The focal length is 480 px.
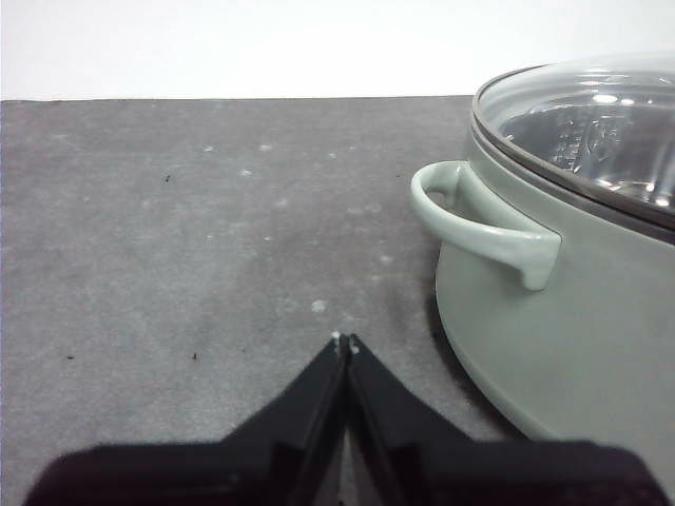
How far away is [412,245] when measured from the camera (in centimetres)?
39.1

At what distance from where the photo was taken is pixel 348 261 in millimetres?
371

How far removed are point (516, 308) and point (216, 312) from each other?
0.198 meters

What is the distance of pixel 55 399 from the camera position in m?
0.260

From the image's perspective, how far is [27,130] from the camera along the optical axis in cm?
60.3

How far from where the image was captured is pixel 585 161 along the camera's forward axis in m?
0.314

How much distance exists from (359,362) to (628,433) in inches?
4.95

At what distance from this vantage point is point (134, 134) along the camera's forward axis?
1.939 feet

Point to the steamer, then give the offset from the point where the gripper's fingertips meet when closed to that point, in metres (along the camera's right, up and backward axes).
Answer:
[570,317], offset (0.084, 0.003, -0.047)

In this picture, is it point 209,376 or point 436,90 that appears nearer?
point 209,376

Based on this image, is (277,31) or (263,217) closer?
(263,217)

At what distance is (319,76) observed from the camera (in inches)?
28.33

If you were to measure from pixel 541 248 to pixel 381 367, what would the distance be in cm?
9.7

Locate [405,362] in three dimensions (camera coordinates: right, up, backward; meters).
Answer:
(0.036, -0.065, -0.285)

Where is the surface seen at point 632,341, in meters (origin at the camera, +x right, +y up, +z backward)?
(0.098, -0.030, -0.164)

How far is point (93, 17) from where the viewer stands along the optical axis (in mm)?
650

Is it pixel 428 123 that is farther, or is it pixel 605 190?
pixel 428 123

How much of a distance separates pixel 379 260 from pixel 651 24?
66.0cm
